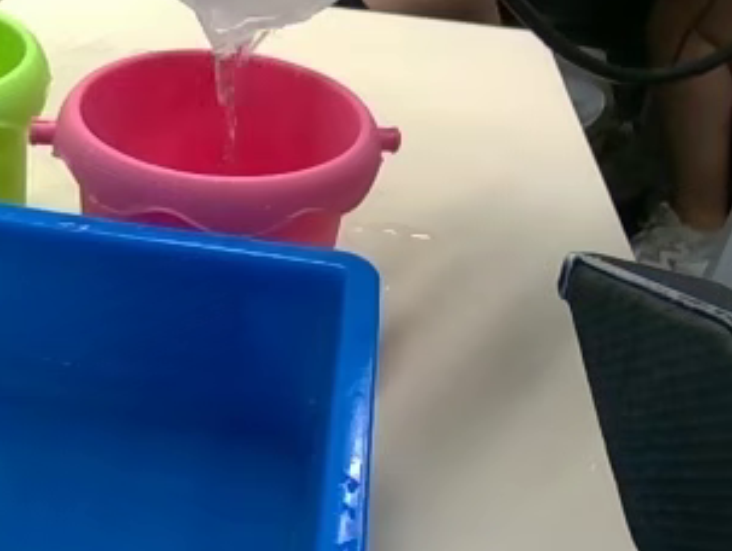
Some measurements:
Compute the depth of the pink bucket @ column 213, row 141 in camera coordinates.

15.6 in

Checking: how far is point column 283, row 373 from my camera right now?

11.8 in

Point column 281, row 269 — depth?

11.4 in

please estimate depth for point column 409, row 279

17.5 in

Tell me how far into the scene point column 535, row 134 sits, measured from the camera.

23.4 in

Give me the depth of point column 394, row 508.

12.9 in

